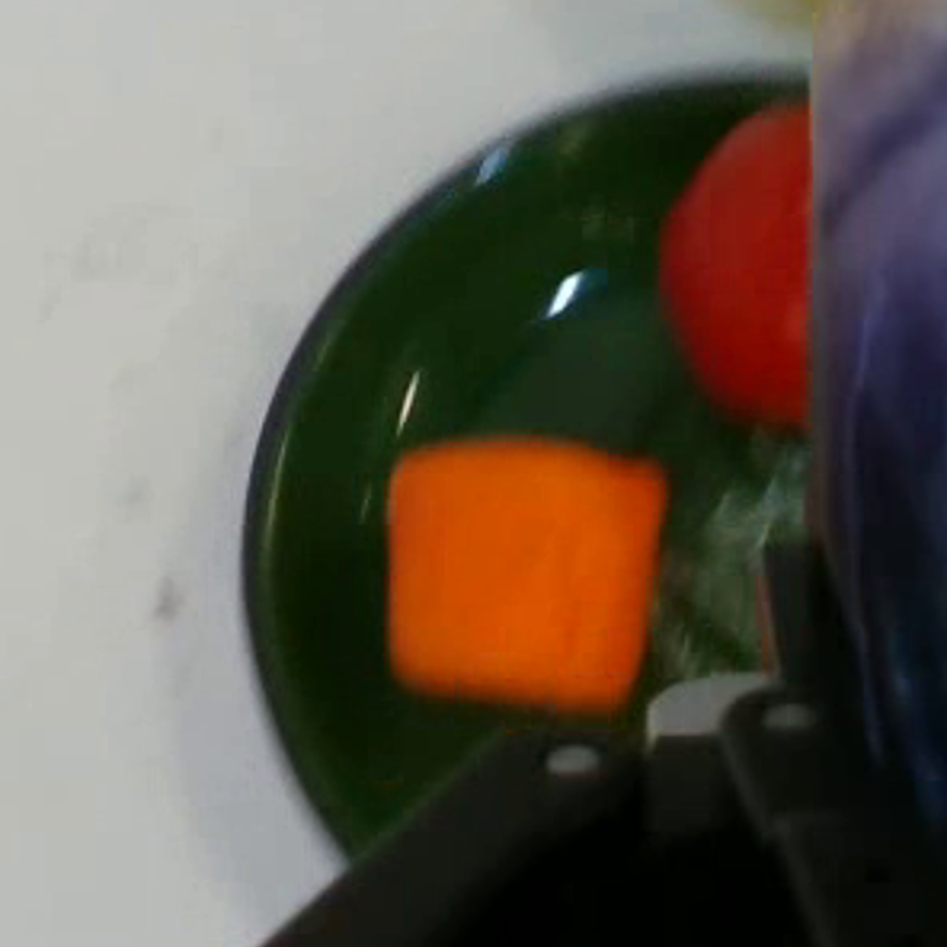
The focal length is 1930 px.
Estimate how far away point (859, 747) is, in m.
0.133
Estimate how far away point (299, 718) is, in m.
0.409
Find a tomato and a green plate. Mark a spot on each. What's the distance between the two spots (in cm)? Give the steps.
Tomato: pixel (731, 247), depth ≈ 40.8 cm
Green plate: pixel (497, 311), depth ≈ 46.1 cm
Gap across the image ≈ 5.4 cm
Depth gap = 46.1 − 40.8 = 5.3 cm
Total distance = √(gap across the image² + depth gap²) = √(5.4² + 5.3²) = 7.6 cm
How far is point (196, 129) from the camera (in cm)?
50.2
